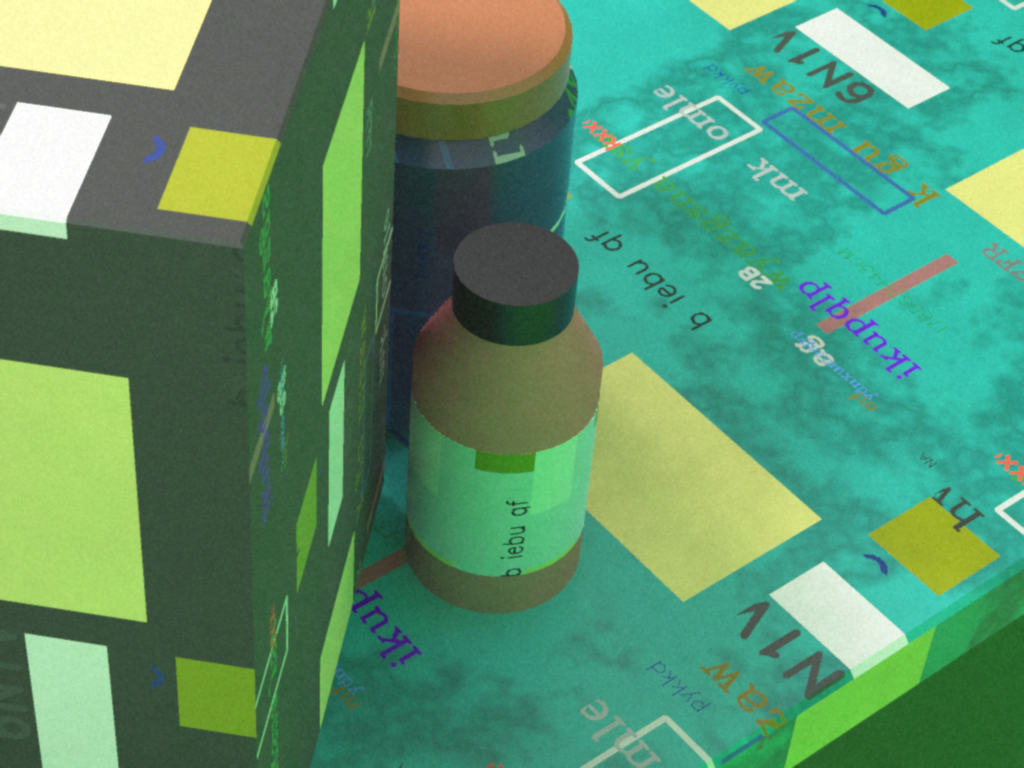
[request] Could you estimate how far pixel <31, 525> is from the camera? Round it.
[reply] 43 cm
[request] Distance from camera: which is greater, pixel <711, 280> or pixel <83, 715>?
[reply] pixel <711, 280>
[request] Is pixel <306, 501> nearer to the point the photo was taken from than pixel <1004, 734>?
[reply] yes
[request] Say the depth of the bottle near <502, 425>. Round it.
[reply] 55 cm
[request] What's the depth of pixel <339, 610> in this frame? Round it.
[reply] 57 cm
